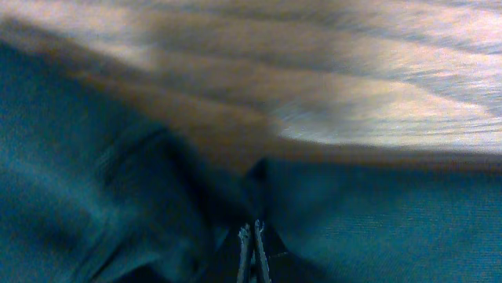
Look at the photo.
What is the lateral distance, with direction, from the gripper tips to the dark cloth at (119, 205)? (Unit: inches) left: 2.1
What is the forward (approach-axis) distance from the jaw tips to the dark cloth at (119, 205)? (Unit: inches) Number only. 0.4
